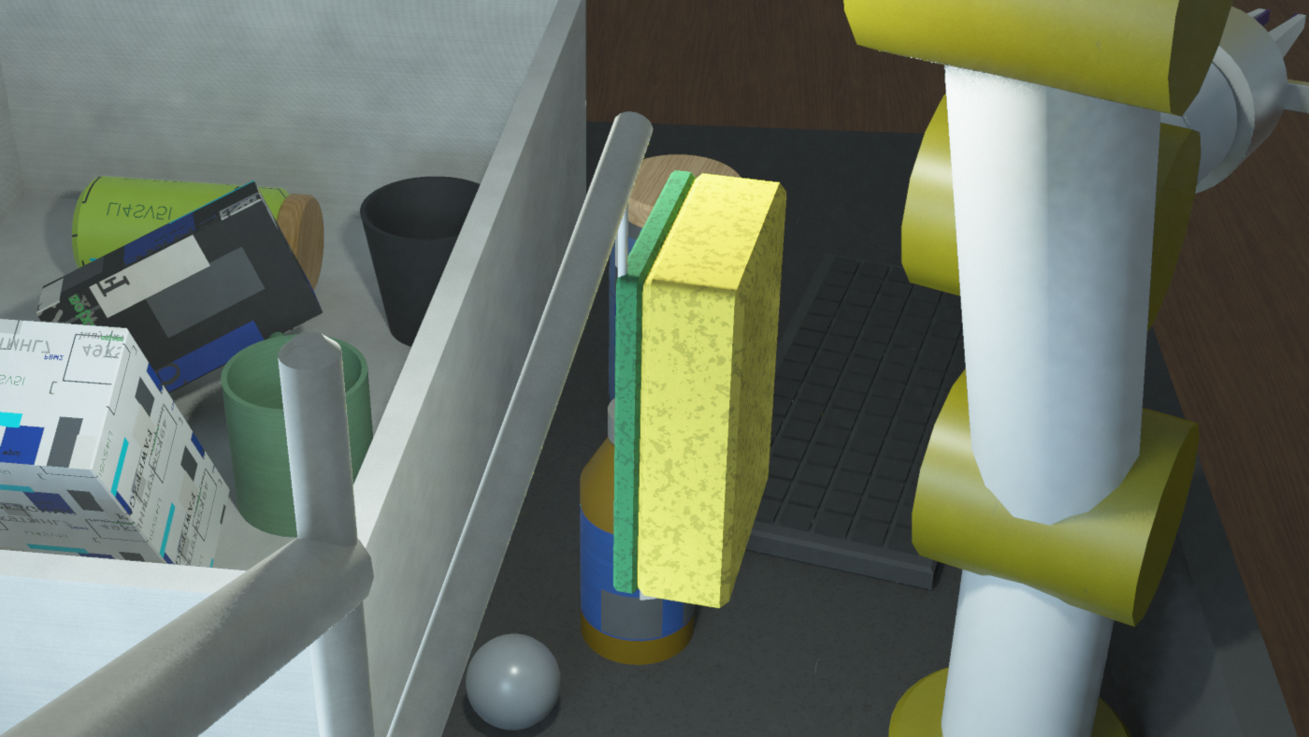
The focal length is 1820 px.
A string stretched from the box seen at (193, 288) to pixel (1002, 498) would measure 49.3 centimeters.
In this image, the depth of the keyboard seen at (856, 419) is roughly 102.0 centimeters.
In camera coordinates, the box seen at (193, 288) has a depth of 98.1 centimeters.
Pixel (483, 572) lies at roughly 32.6 centimeters from the camera.
